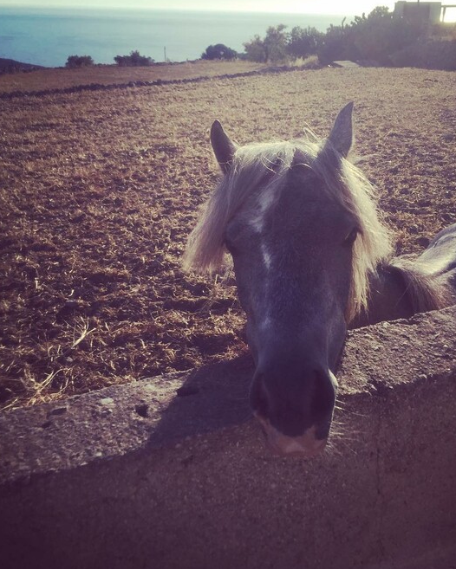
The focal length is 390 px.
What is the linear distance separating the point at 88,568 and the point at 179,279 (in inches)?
106

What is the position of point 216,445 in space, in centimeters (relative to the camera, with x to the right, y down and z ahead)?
(-4, 60, 148)

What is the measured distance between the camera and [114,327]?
10.9 feet

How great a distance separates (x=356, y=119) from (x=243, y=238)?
9.18 metres

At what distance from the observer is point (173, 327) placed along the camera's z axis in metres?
3.31

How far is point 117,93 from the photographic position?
15.9 meters

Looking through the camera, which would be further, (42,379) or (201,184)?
(201,184)

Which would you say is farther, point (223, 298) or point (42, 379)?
point (223, 298)

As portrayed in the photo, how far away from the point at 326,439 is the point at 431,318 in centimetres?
109

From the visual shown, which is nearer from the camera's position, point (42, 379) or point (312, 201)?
point (312, 201)

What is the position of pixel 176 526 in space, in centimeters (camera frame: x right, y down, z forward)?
(-20, 92, 152)

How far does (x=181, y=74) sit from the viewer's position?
21475 mm

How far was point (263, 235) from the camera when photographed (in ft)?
5.67

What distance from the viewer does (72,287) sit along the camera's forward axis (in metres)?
3.84

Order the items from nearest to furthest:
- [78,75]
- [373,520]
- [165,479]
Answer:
1. [165,479]
2. [373,520]
3. [78,75]

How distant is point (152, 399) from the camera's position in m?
1.69

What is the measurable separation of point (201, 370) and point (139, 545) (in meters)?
0.73

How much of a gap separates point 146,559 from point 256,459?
58cm

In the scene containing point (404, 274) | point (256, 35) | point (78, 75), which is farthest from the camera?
point (256, 35)

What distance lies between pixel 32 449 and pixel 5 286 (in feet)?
9.50

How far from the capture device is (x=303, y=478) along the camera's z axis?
158 cm

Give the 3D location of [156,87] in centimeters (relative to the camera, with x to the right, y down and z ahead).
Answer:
(-322, -889, 1739)

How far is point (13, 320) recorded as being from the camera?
11.2ft
